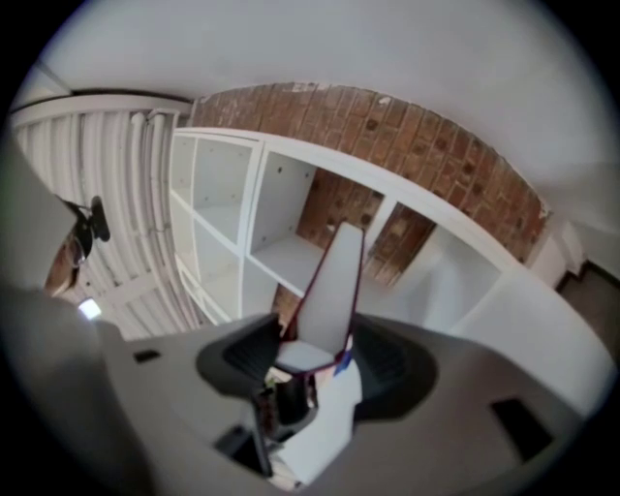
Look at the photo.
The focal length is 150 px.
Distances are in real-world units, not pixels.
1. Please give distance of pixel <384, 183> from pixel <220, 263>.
Around 0.812 metres, point to point.
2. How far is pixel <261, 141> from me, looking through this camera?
It's 0.235 metres away.
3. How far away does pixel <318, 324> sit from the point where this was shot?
The camera is 0.097 metres from pixel <318, 324>.
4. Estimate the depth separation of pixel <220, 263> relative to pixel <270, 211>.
Around 0.356 metres deeper.
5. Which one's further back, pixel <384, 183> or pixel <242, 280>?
The more distant is pixel <242, 280>.
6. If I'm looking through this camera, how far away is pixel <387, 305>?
Roughly 0.372 metres.
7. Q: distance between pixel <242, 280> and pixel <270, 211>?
It's about 0.231 metres.
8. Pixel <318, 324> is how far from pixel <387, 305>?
Somewhere around 0.362 metres.
